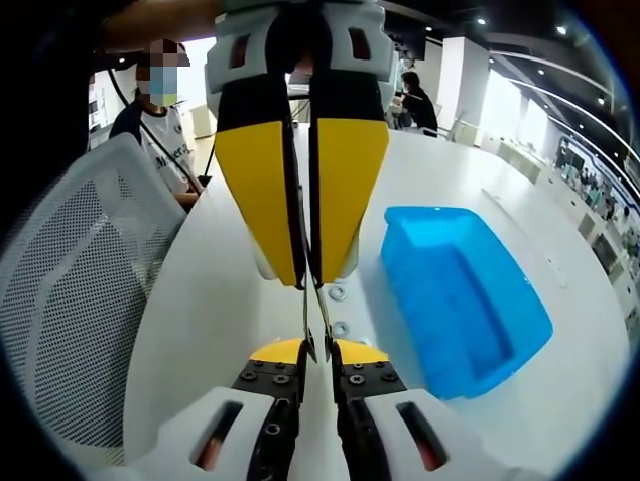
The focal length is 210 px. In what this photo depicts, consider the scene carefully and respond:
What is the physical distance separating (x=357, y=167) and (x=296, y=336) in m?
0.133

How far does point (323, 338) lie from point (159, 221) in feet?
0.795

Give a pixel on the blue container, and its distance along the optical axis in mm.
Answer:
(461, 302), 166 mm

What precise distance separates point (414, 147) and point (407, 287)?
53.3 cm

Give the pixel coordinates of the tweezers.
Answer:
(305, 309)

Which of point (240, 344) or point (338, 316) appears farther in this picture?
point (338, 316)

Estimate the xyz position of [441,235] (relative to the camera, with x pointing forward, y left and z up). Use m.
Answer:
(0.208, -0.134, 0.006)

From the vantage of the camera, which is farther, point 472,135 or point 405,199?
point 472,135

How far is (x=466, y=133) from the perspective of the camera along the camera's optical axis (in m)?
2.260

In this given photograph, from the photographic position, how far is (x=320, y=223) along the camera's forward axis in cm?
5.6

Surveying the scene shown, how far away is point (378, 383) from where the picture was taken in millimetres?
63

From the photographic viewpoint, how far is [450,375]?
0.091 meters

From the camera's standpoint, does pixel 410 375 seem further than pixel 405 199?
No

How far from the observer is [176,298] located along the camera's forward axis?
16.0cm

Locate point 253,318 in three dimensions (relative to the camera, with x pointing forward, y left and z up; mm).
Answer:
(156, 53, -61)

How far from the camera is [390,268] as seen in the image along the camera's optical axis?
18.7 centimetres

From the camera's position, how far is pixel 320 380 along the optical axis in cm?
12.2

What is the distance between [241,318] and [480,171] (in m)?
0.677

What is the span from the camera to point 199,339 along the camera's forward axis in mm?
135
